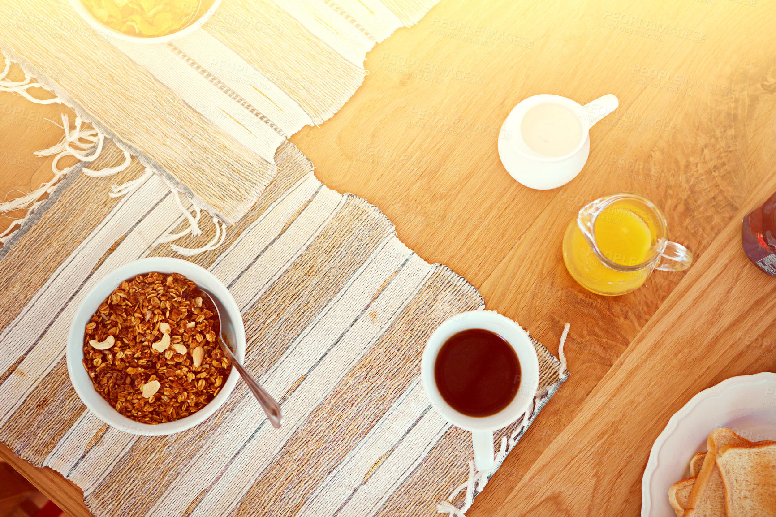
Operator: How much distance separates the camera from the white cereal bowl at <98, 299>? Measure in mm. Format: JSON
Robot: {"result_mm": 482}
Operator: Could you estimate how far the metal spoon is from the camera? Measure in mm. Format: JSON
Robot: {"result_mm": 461}
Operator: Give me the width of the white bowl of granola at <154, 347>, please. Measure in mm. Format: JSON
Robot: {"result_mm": 149}
